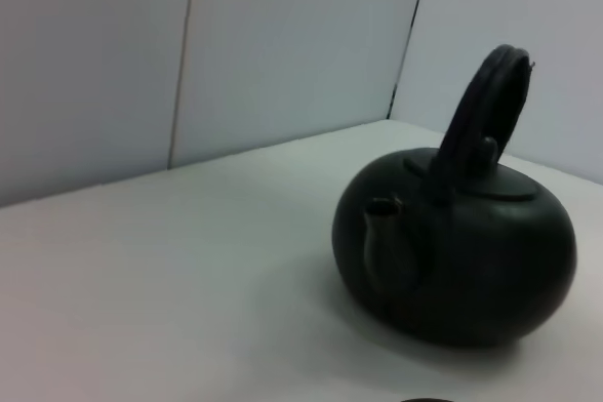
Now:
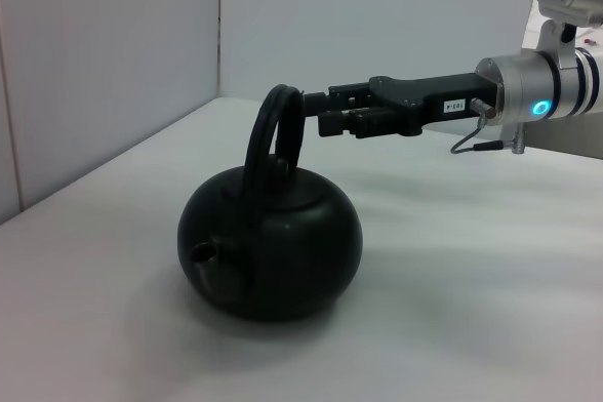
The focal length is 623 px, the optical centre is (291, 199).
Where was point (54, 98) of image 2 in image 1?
[229, 61]
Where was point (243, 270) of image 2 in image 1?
[420, 257]
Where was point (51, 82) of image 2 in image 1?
[230, 42]
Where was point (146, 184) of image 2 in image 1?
[300, 175]
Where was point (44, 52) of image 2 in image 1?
[231, 7]
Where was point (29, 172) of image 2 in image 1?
[185, 132]
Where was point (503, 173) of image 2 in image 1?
out of view
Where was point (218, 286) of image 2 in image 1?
[385, 269]
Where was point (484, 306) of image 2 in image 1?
out of view
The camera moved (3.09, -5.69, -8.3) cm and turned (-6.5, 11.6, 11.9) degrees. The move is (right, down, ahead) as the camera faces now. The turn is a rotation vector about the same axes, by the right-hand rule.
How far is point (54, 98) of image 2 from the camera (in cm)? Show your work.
In image 1: (229, 61)
Lens distortion: small
With the camera's turn undone = (229, 61) rotated by (6.5, -11.6, -11.9) degrees = (56, 7)
Shift in y = 7 - 98 = -91 px
Pixels from centre = 7 - 199 = -192 px
Depth = (focal length * move down - pixels from centre * move ahead) / shift = (623 * (-5.69) - (-192) * (-8.3)) / (-91) = (-3544.87 - 1593.6) / (-91) = -5138.47 / (-91) = 56.5 cm
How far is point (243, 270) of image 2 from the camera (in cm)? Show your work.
In image 1: (420, 257)
Lens distortion: small
With the camera's turn undone = (420, 257) rotated by (6.5, -11.6, -11.9) degrees = (294, 172)
Shift in y = 172 - 270 = -98 px
Pixels from centre = 172 - 199 = -27 px
Depth = (focal length * move down - pixels from centre * move ahead) / shift = (623 * (-5.69) - (-27) * (-8.3)) / (-98) = (-3544.87 - 224.1) / (-98) = -3768.97 / (-98) = 38.5 cm
